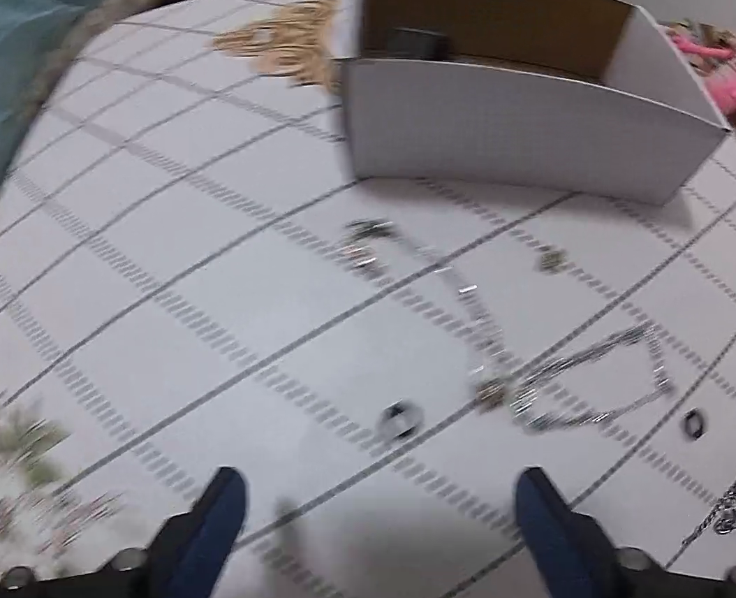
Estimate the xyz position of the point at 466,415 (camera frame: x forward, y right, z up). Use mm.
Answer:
(157, 38, -44)

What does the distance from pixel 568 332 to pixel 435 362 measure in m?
0.062

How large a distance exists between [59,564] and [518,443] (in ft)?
0.687

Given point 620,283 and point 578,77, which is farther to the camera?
point 578,77

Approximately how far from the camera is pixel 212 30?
10.76 inches

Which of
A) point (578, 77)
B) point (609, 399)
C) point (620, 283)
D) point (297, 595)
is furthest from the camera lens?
point (578, 77)

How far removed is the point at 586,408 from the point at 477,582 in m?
0.083

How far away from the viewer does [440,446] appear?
0.499 ft

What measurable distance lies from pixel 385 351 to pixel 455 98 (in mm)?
105

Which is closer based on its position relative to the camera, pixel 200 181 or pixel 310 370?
pixel 310 370

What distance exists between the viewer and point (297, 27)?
0.877 feet

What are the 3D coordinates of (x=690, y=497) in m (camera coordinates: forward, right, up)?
(0.138, 0.147, -0.084)

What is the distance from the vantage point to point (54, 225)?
7.83 inches

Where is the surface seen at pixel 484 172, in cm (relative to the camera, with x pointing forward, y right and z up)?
(19.6, 5.5, 6.2)

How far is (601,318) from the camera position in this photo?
0.173 m

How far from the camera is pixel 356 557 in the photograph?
0.443ft

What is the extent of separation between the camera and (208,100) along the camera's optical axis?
233mm

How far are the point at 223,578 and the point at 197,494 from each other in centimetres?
3.5

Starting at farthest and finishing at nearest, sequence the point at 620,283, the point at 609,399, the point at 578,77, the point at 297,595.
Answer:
the point at 578,77 → the point at 620,283 → the point at 609,399 → the point at 297,595

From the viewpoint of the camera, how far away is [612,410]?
6.15 inches

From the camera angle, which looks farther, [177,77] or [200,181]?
[177,77]

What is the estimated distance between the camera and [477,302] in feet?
0.577

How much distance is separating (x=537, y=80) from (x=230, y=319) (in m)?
0.156
